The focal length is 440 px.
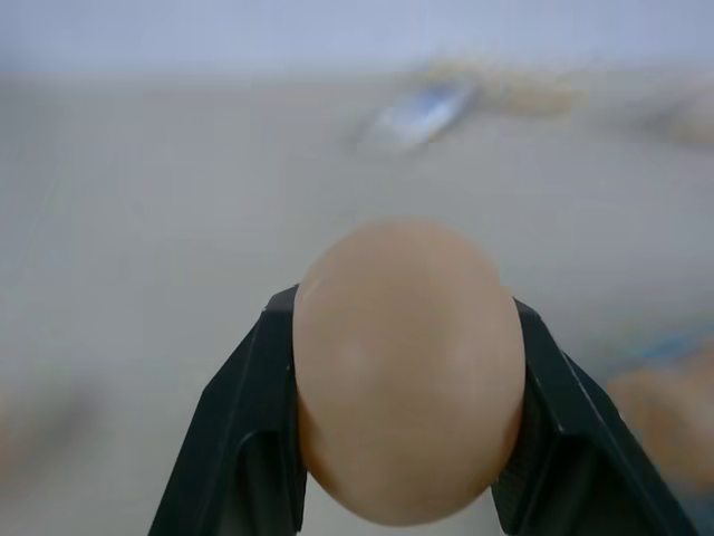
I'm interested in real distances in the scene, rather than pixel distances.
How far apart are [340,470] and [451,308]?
0.028m

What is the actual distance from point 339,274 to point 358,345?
12 mm

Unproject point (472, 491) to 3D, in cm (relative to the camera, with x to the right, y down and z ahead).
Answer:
(1.7, 3.2, 6.2)

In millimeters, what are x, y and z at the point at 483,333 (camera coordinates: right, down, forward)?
(19, 9, 63)

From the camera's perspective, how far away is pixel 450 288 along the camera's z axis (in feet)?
0.214

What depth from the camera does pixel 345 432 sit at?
0.061 m

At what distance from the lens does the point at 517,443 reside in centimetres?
6.6

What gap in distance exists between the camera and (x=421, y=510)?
0.060 m

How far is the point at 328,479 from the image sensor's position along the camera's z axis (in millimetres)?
63

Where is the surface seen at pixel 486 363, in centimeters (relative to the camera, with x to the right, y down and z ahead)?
(1.9, 1.3, 6.1)

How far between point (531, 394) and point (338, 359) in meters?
0.028

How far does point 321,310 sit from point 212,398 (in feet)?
0.065

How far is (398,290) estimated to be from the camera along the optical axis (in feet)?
0.210

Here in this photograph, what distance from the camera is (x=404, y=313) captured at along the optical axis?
62 mm

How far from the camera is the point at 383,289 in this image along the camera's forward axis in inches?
2.54

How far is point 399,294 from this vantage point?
6.4 centimetres
